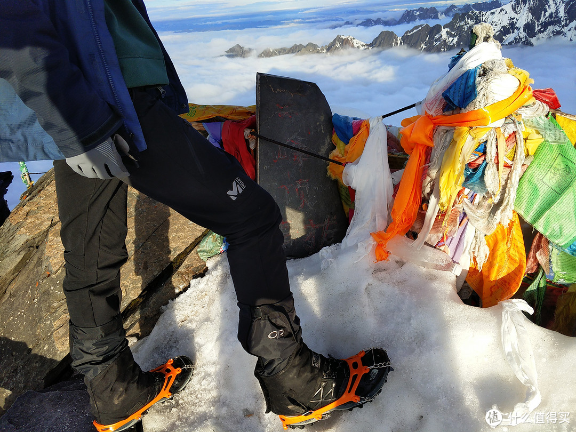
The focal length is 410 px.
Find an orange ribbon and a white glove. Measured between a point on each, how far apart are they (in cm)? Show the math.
Orange ribbon: pixel (417, 155), depth ≈ 126.6 cm
White glove: pixel (101, 160), depth ≈ 75.2 cm
Offset in the image plane ≈ 74.9 cm
Depth offset = 126.6 - 75.2 = 51.4 cm
Straight-line distance = sqrt(offset in the image plane^2 + depth offset^2) = sqrt(74.9^2 + 51.4^2) = 90.8 cm
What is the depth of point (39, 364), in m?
1.361
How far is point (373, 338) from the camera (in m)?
1.193
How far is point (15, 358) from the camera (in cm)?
136.5
